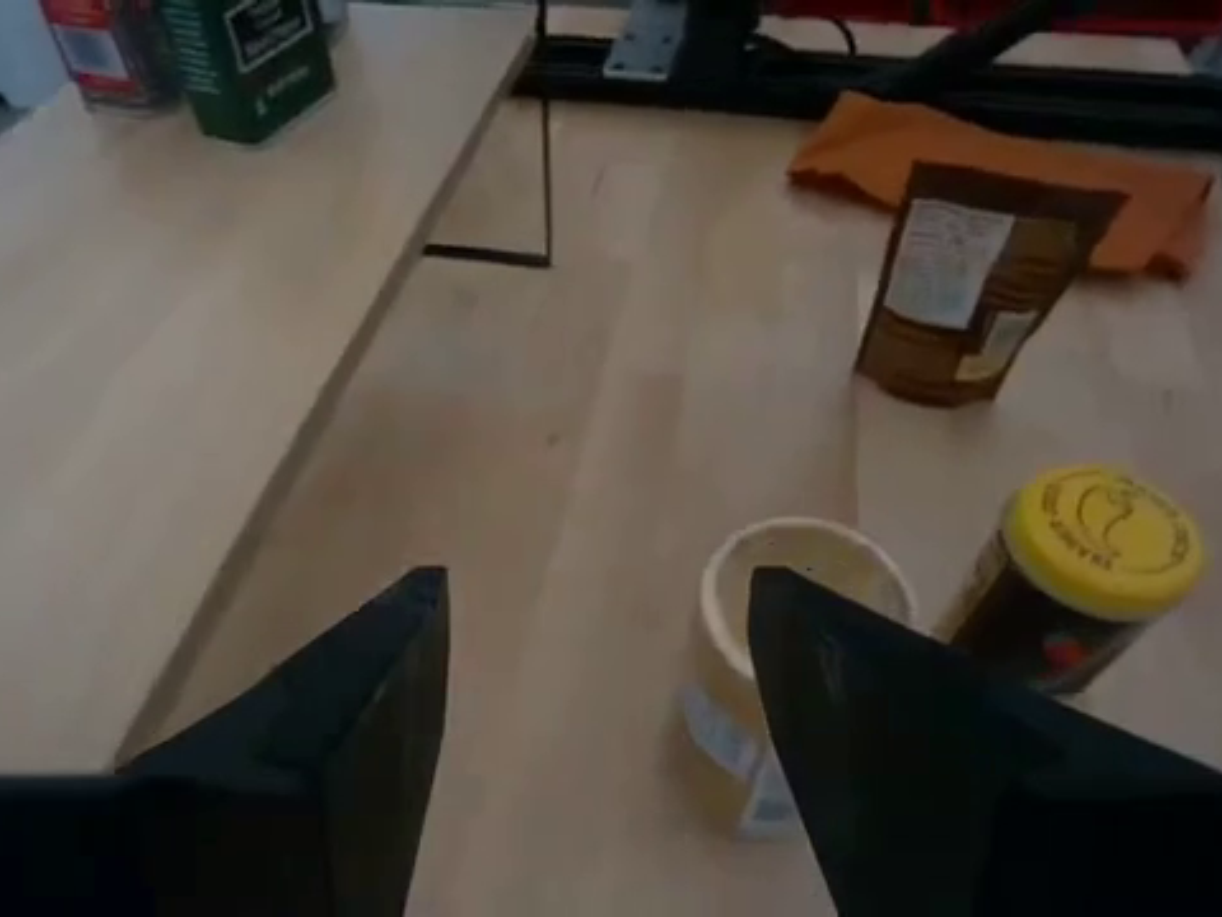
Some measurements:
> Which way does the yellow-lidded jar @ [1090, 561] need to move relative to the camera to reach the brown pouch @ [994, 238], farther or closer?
Farther
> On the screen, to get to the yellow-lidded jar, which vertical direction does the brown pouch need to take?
Down
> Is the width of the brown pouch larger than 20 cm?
No
